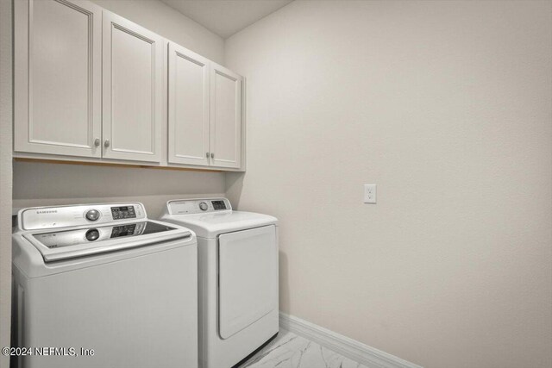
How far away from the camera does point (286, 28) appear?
2.08m

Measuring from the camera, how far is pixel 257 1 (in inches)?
79.5

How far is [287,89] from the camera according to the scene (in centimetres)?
208

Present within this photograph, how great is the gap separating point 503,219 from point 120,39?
230 centimetres

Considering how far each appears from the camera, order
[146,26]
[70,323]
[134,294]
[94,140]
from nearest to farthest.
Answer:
[70,323], [134,294], [94,140], [146,26]

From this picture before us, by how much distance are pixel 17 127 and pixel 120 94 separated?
1.69 ft

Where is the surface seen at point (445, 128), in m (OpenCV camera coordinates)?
(0.93, -0.30, 1.41)

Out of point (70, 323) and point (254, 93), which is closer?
point (70, 323)

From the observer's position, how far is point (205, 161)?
201 cm

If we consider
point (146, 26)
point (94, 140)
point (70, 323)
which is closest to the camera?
point (70, 323)

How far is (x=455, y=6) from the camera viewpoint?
1376mm

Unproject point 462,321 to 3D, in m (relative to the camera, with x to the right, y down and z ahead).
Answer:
(1.00, 0.73, 1.37)

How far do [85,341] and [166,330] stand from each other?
1.17ft

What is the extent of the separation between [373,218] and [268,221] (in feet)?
2.35

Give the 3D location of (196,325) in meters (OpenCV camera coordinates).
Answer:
(-0.45, 0.79, 1.44)

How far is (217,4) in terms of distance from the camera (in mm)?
2033

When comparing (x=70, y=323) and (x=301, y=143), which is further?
(x=301, y=143)

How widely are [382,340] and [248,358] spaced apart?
0.89m

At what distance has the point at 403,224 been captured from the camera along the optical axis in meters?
1.57

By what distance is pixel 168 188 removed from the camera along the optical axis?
2.10 meters

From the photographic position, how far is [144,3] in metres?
1.91

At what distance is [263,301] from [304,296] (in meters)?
0.37

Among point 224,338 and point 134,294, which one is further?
point 224,338
